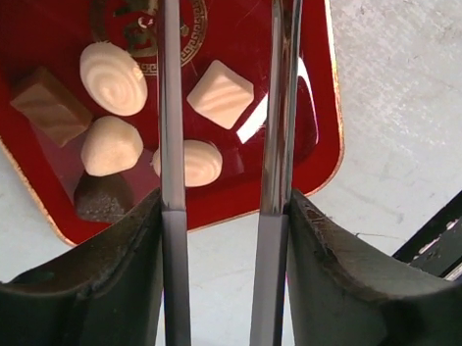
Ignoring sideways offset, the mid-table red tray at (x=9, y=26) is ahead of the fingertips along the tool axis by 3 inches.
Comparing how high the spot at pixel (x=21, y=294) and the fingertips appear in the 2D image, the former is lower.
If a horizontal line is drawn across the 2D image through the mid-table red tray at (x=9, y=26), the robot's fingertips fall below it.
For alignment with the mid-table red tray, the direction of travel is left.
